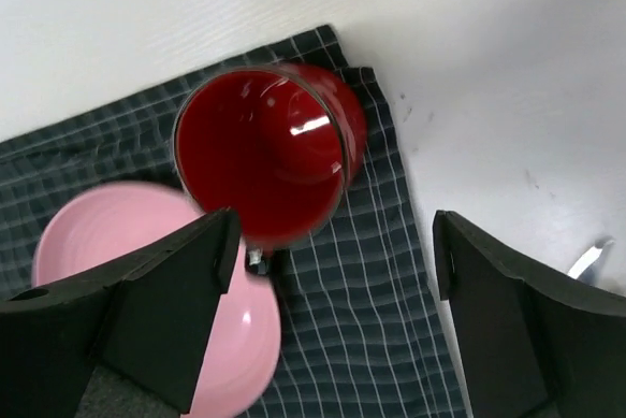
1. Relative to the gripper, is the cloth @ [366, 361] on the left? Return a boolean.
false
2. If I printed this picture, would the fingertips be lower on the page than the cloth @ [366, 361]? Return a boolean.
false
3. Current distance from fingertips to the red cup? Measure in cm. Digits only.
13.9
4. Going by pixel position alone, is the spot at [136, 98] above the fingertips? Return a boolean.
true
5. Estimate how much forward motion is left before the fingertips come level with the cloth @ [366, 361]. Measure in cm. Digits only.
0.7
